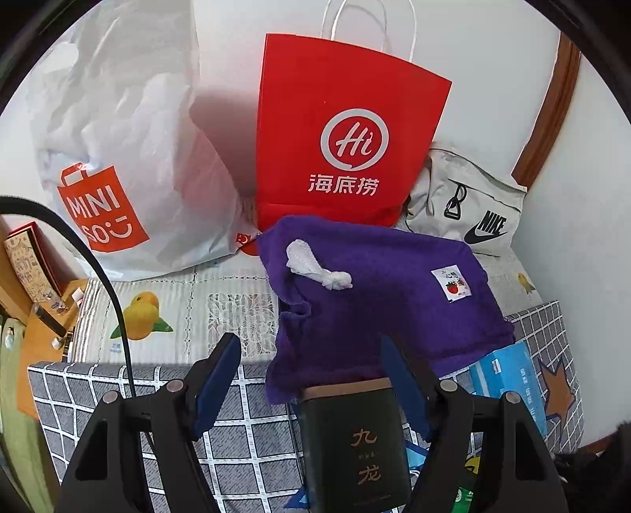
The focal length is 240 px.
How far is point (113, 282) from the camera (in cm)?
25.0
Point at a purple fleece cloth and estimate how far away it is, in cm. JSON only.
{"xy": [394, 292], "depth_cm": 31.7}
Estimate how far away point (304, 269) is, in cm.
27.1
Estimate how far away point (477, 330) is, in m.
0.296
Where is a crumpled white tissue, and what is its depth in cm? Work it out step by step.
Pixel: (316, 268)
Edges: (286, 248), (342, 289)
Size in pixels = √((342 − 286)² + (289 − 248)²) = 69 px
Physical size ≈ 8.3 cm
Depth = focal length × physical size / size in pixels = 240 × 8.3 / 69 = 28.9 cm
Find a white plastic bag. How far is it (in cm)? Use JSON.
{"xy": [130, 158], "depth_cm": 13.0}
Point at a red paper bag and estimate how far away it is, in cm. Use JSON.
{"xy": [347, 130], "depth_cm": 24.0}
